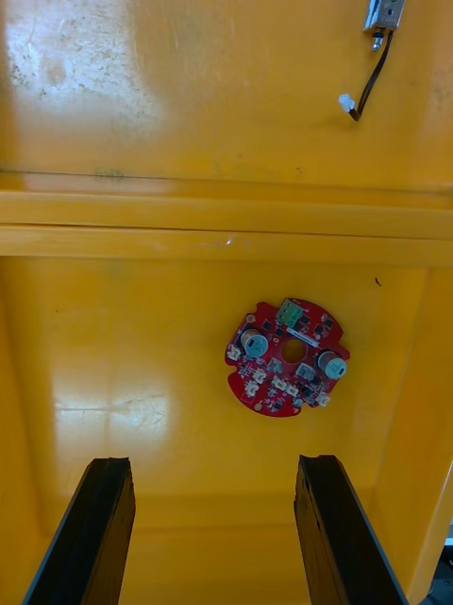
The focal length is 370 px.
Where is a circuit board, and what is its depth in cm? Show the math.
Location: (263, 374)
Opposite edges: (255, 411), (317, 305)
Apparent size = sqrt((317 - 255)**2 + (411 - 305)**2) = 123 px
True size ~ 9.2 cm
Depth = focal length * true size / apparent size = 370 * 9.2 / 123 = 27.7 cm
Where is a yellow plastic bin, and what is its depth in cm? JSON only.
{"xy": [127, 129], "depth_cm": 22.2}
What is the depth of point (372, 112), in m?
0.228
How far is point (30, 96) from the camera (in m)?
0.212
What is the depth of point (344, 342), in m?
0.282
